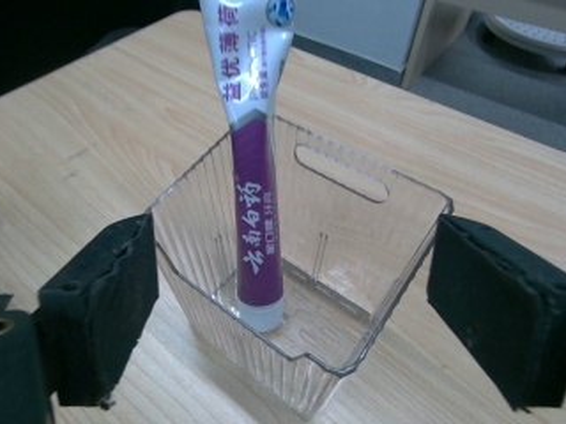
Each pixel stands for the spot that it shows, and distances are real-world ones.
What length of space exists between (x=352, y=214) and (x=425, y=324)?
101 mm

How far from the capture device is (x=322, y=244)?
0.783 ft

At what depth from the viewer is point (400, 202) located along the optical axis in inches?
7.19

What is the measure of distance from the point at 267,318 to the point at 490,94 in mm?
1478

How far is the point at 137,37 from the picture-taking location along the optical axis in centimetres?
47.9

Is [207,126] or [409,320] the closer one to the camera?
[409,320]

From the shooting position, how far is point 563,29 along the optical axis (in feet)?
3.50

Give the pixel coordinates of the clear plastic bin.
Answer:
(303, 292)

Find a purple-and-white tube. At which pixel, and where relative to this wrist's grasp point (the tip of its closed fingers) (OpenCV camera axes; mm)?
(257,177), offset (-15, -23, 67)

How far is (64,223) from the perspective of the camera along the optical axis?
0.974 feet

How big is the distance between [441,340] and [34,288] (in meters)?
0.28

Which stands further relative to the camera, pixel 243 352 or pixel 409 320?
pixel 409 320

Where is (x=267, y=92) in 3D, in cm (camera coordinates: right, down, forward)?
(-0.7, -5.2, 16.7)

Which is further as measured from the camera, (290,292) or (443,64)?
(443,64)

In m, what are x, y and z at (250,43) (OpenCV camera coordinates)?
(-0.014, -0.071, 0.161)

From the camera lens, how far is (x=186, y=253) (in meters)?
0.21

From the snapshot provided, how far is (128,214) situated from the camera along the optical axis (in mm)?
302

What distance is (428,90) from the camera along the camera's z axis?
1.42m

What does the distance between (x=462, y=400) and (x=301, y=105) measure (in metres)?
0.29
